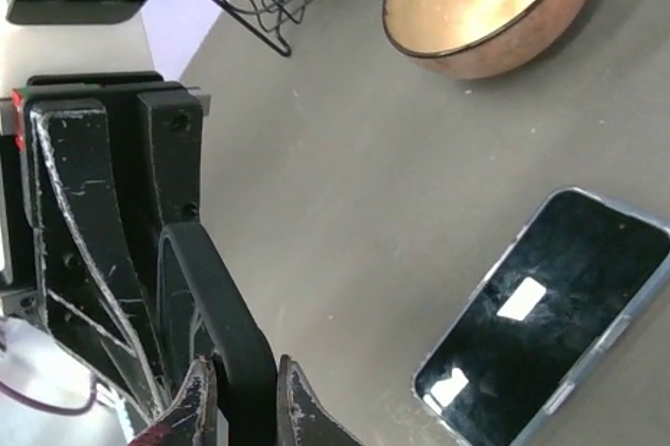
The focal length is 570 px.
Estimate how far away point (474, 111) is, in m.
0.383
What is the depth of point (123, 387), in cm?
22.1
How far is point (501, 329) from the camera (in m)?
0.314
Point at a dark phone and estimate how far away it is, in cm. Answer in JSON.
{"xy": [581, 269], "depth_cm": 29.4}
